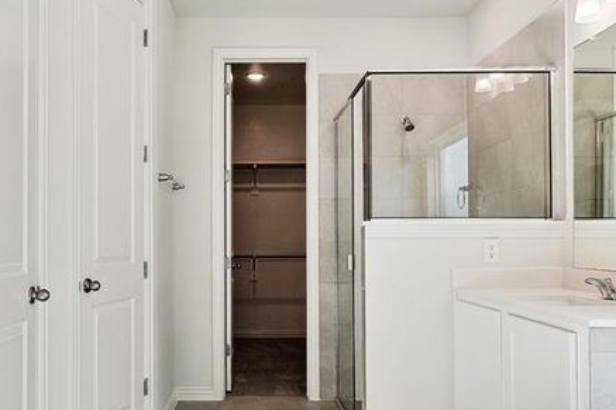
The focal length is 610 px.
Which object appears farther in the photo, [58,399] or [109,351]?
[109,351]

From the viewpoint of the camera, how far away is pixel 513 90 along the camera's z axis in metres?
3.22

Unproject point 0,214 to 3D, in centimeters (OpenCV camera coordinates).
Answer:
(-100, 3, 188)

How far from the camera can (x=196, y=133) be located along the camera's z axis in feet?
13.4

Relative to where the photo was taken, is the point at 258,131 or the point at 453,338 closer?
the point at 453,338

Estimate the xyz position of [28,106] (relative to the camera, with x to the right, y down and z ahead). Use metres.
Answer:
(-1.03, -0.36, 2.16)

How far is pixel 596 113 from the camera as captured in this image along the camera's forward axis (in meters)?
2.81

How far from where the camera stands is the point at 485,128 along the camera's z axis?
320 centimetres

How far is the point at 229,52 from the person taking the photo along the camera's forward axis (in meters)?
4.17

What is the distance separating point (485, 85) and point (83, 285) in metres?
2.21

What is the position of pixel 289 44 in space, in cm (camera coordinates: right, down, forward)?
(-14, -110, 424)

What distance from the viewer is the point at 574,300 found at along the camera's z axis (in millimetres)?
2453

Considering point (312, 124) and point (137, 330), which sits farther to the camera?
point (312, 124)

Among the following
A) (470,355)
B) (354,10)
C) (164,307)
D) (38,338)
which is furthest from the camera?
(354,10)

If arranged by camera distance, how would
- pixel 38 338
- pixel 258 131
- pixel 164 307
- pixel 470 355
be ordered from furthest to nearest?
pixel 258 131, pixel 164 307, pixel 470 355, pixel 38 338

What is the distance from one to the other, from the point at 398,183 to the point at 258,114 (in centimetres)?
359

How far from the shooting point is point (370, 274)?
2954 millimetres

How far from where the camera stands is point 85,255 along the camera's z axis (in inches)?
102

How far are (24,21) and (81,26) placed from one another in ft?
1.69

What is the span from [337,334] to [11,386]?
2483 millimetres

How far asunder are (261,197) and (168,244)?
285cm

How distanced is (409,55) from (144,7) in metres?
1.93

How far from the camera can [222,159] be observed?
4.08m
